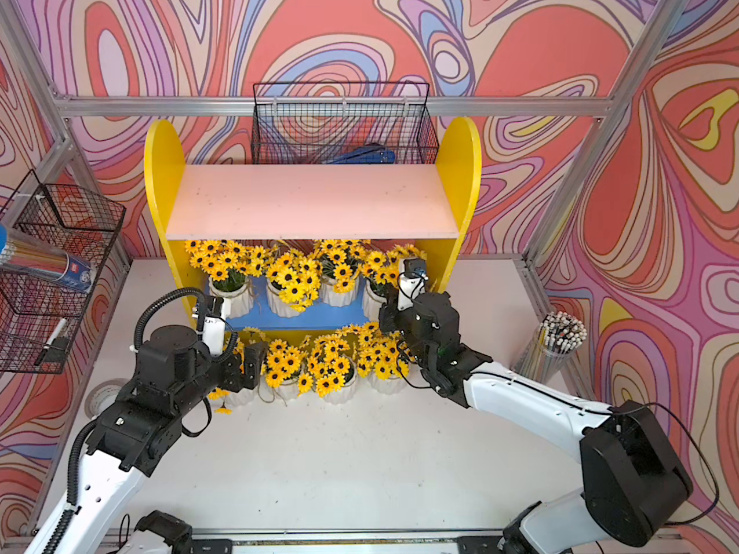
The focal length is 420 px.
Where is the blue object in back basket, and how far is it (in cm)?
(373, 154), 90.3 cm
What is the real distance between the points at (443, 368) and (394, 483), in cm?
32.5
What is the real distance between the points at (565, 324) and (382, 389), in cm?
39.4
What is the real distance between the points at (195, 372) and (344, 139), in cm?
68.6
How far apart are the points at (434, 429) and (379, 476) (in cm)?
16.0
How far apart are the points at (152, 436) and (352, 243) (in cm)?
51.7
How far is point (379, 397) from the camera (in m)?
0.953
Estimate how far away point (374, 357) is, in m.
0.858
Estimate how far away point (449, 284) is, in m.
0.804
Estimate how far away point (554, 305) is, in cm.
117.1
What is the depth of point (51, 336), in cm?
74.5
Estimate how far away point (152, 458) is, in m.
0.489
